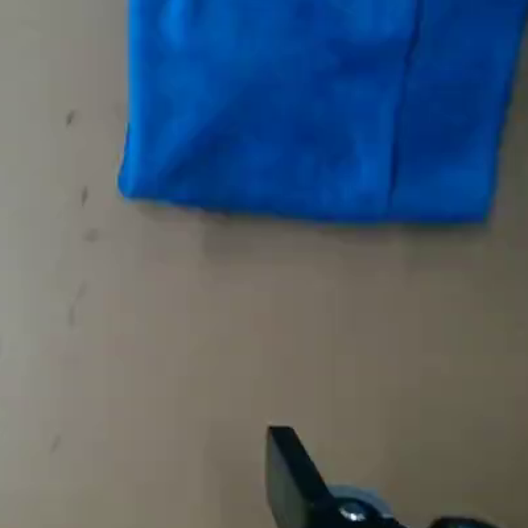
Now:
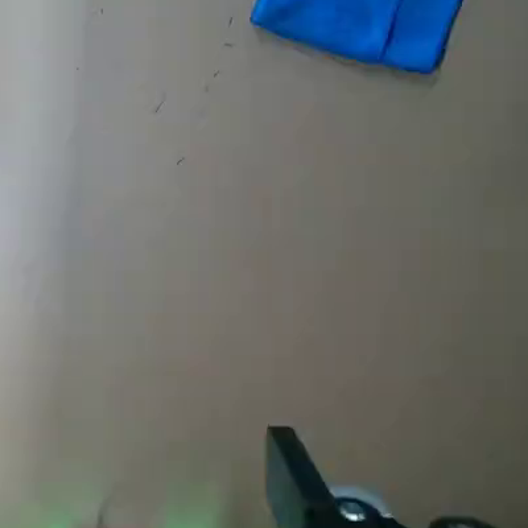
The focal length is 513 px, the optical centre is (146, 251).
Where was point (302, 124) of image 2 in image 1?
[262, 347]
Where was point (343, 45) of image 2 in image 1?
[308, 207]
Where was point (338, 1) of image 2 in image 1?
[281, 131]
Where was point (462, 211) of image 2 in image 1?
out of view
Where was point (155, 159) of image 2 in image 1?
[7, 453]
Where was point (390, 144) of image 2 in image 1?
[426, 347]
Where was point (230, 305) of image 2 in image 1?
out of view
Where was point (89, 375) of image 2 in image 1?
out of view
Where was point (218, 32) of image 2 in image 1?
[63, 223]
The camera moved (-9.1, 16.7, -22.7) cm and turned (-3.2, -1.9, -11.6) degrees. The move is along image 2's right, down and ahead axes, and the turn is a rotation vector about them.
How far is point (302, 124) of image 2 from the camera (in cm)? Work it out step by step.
In image 1: (262, 347)
Lens distortion: small
With the camera's turn undone = (262, 347) rotated by (3.2, 1.9, 11.6) degrees = (260, 341)
Shift in y = 341 − 124 = 217 px
Pixels from centre = 341 − 251 = 90 px
Depth = (focal length × move down − pixels from centre × move ahead) ÷ shift = (513 × 16.7 − 90 × (-22.7)) ÷ 217 = (8567.1 − (-2043)) ÷ 217 = 10610.1 ÷ 217 = 48.9 cm
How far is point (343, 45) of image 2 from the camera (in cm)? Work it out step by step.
In image 1: (308, 207)
Lens distortion: small
With the camera's turn undone = (308, 207) rotated by (3.2, 1.9, 11.6) degrees = (336, 213)
Shift in y = 213 − 45 = 168 px
Pixels from centre = 213 − 251 = -38 px
Depth = (focal length × move down − pixels from centre × move ahead) ÷ shift = (513 × 16.7 − (-38) × (-22.7)) ÷ 168 = (8567.1 − 862.6) ÷ 168 = 7704.5 ÷ 168 = 45.9 cm
